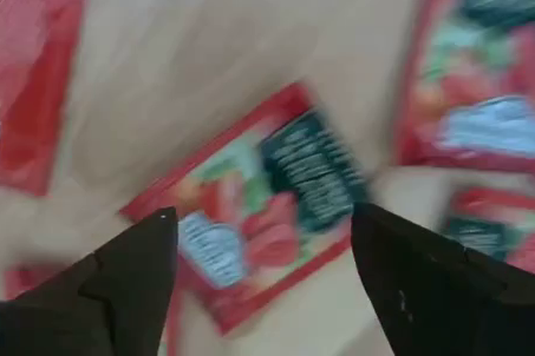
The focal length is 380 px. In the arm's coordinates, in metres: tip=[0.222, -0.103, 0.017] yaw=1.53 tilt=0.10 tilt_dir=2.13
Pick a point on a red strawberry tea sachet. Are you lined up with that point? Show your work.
Red strawberry tea sachet: pixel (263, 192)
Spot straight below the gripper: (248, 179)
Offset right in the image ≈ 0.005 m
Offset up in the image ≈ -0.005 m
Image right, in the arm's axes = (cos(yaw), sin(yaw)) = (cos(1.53), sin(1.53)) = (0.041, 0.999)
Image up, in the arm's axes = (-sin(yaw), cos(yaw)) = (-0.999, 0.041)
Move = offset right · image right + offset up · image up = 0.005 · (0.041, 0.999) + (-0.005) · (-0.999, 0.041) = (0.005, 0.005) m
Target = tip + move = (0.222, -0.103) + (0.005, 0.005) = (0.227, -0.098) m
Distance to move = √(0.005² + 0.005²) = 0.007 m
Lined up (within 0.02 m)? 0.007 < 0.02, so yes
